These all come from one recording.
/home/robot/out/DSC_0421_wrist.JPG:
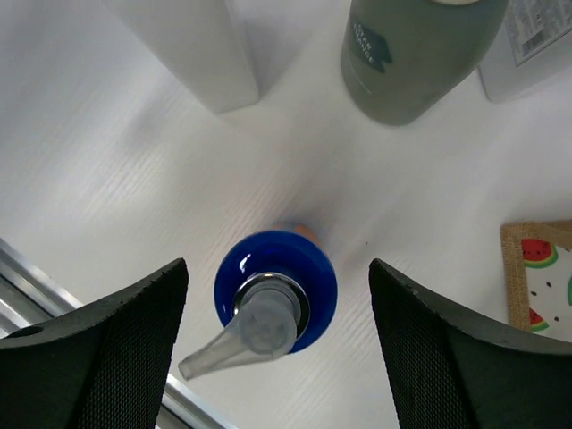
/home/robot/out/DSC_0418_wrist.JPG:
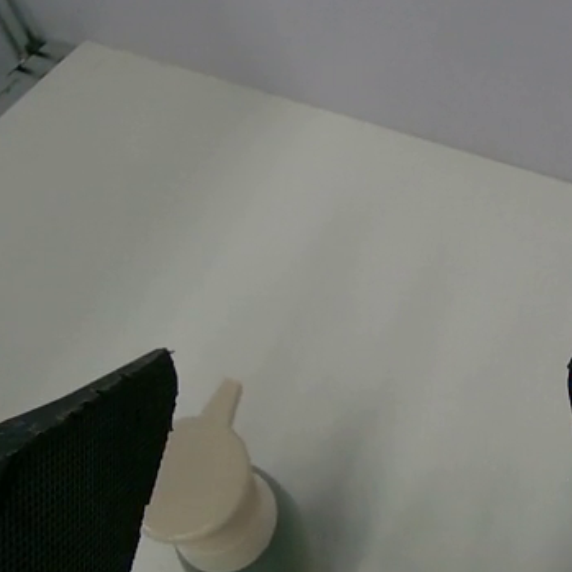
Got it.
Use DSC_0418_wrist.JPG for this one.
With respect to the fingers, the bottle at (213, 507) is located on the left.
